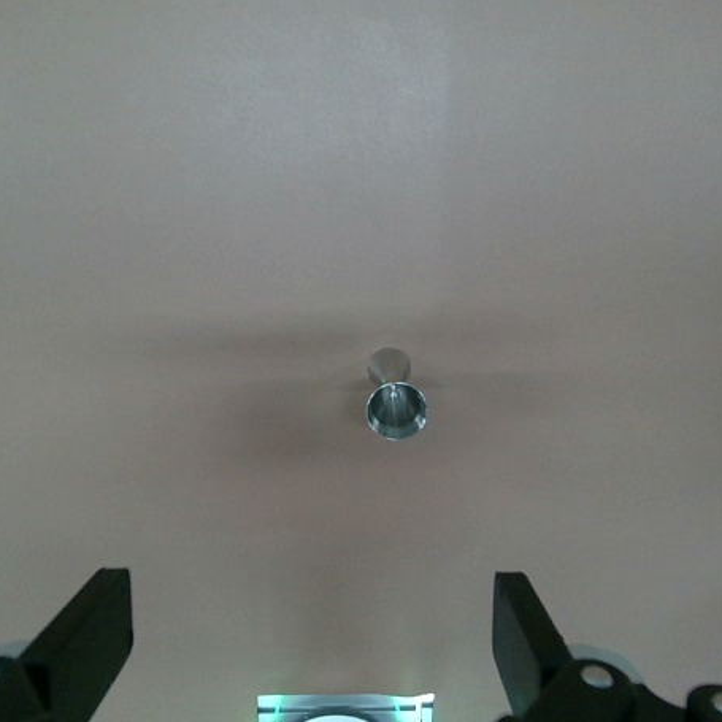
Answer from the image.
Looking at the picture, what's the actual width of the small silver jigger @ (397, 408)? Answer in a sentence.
For the small silver jigger @ (397, 408), the width is 4.2 cm.
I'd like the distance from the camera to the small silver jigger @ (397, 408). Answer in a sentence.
The z-distance from the camera to the small silver jigger @ (397, 408) is 51.1 cm.
